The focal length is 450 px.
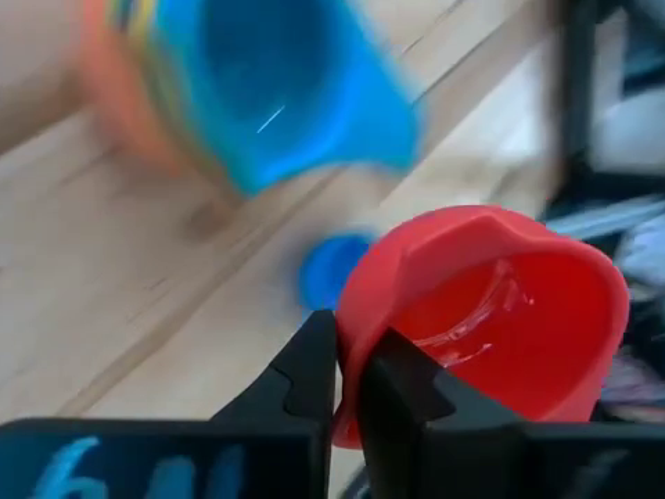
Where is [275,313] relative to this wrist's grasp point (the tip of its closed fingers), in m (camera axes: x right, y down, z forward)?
(-0.035, 0.015, 0.136)

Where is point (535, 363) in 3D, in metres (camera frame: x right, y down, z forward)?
(0.053, 0.030, 0.121)

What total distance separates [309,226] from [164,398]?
11.5cm

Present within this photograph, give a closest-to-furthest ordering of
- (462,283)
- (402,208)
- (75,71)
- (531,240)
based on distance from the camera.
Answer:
(531,240), (462,283), (75,71), (402,208)

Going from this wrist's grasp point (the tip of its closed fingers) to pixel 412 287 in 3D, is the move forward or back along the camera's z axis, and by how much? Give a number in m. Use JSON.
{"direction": "back", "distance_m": 0.020}

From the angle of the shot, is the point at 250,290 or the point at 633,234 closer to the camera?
the point at 250,290

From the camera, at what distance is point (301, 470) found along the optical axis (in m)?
0.036

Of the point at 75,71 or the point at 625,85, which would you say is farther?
the point at 625,85

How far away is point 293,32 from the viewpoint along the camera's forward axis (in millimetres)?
151

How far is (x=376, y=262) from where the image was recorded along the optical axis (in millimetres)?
95

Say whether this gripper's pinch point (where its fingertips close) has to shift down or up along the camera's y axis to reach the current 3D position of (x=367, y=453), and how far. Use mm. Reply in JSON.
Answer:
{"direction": "down", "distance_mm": 19}

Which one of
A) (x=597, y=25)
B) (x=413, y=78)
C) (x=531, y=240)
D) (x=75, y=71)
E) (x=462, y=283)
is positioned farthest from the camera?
(x=597, y=25)

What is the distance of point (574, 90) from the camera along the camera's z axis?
1.583 ft

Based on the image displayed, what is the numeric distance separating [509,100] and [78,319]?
1.249ft

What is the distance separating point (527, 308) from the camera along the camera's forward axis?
12.3 cm

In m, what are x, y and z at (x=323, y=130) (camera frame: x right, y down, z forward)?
(-0.003, -0.040, 0.154)

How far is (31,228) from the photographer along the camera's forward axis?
0.486ft

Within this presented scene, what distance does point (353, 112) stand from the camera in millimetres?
159

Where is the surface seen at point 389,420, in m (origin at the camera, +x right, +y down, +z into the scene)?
(0.009, 0.027, 0.072)

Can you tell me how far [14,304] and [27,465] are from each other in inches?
5.68

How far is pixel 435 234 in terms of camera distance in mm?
92

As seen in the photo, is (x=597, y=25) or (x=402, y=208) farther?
(x=597, y=25)

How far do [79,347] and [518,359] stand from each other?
0.513ft

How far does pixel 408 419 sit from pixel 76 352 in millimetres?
153

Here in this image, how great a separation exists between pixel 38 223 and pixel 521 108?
41.1cm

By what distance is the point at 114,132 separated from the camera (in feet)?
0.532

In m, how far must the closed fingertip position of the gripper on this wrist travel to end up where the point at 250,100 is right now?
0.088
